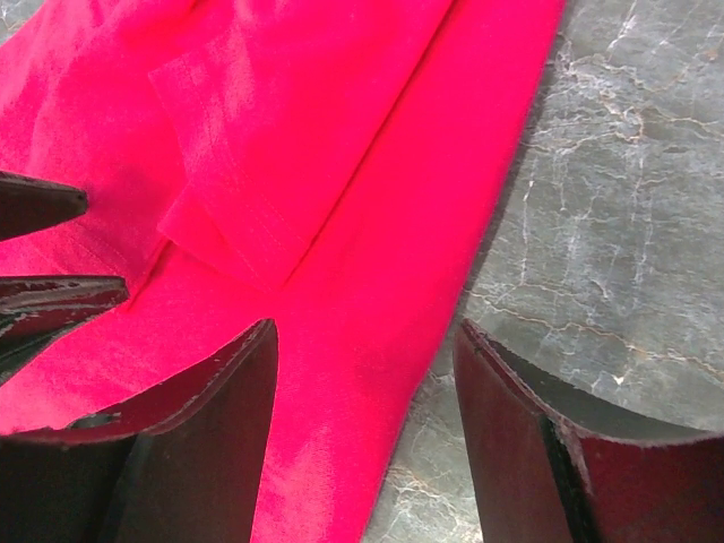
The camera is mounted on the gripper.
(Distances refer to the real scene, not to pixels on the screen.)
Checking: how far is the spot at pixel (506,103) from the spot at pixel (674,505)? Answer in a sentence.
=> It comes to 0.139 meters.
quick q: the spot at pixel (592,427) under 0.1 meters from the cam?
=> yes
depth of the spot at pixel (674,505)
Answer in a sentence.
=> I'd estimate 0.047 meters.
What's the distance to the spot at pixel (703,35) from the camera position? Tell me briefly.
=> 0.146 meters from the camera.
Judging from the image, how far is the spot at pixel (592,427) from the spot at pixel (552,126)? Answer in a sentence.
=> They're about 0.120 meters apart.
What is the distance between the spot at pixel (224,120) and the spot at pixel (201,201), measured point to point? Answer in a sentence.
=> My estimate is 0.031 meters.
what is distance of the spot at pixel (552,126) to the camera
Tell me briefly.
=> 0.161 meters from the camera.
